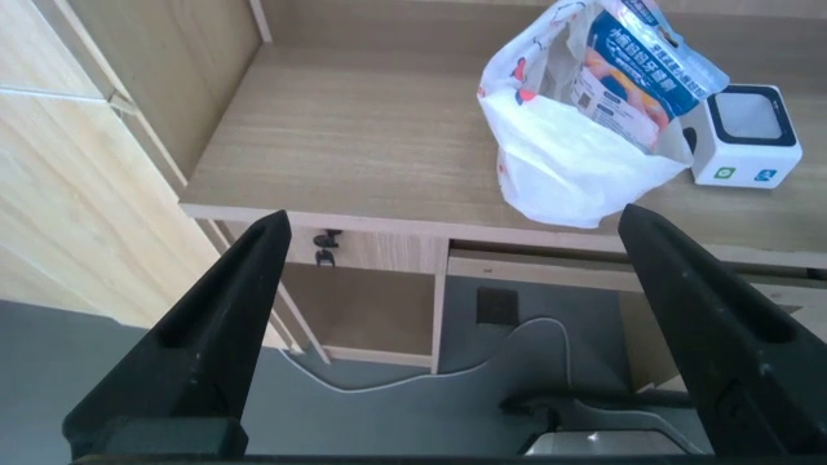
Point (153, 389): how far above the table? Roughly 31.1 centimeters.
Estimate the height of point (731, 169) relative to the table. Roughly 3.1 centimeters.
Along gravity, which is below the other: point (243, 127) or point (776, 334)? Point (243, 127).
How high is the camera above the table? Roughly 38.6 centimeters.
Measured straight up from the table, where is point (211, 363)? Roughly 30.4 centimeters.
